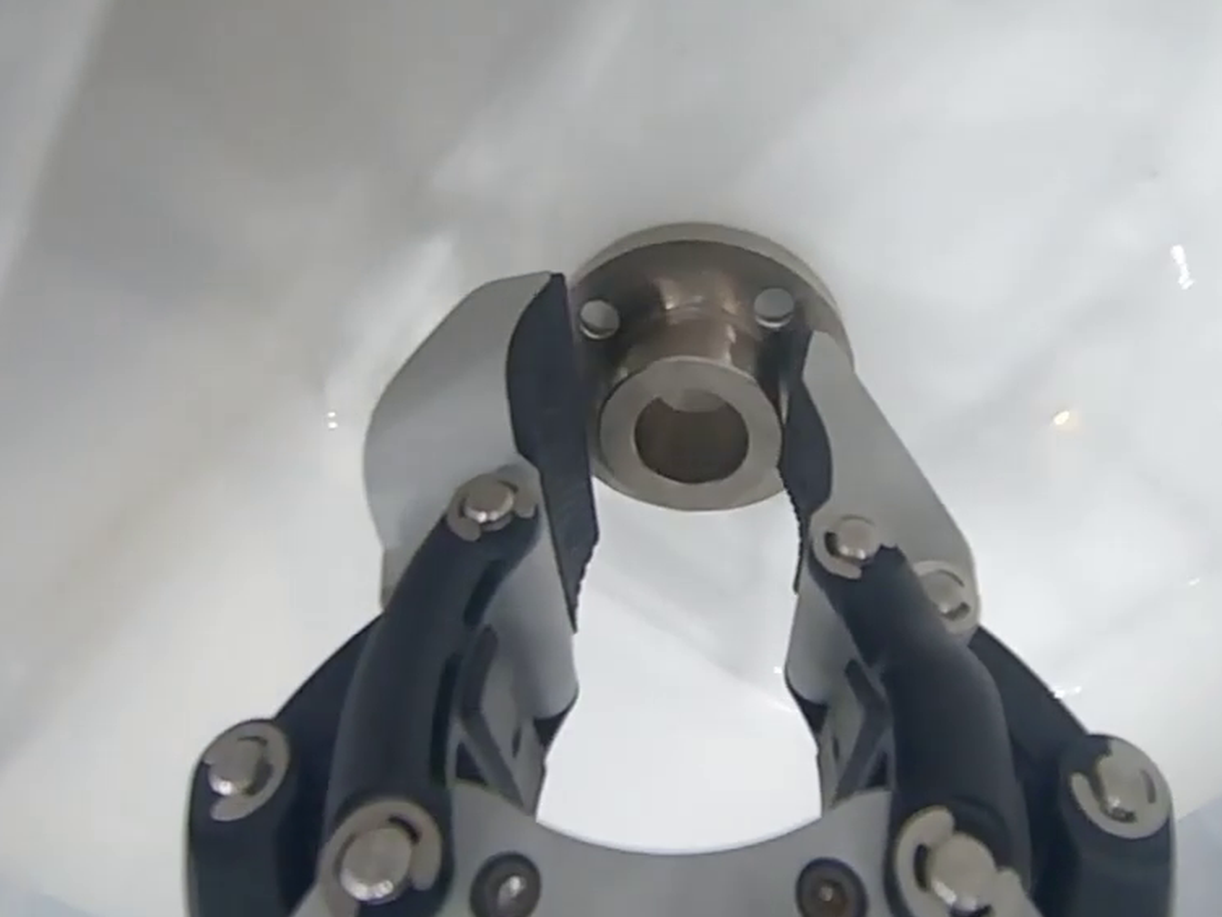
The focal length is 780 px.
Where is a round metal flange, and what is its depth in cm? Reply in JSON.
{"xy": [680, 309], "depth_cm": 13.3}
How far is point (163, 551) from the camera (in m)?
0.186
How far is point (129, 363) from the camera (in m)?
0.157
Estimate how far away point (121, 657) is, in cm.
21.1
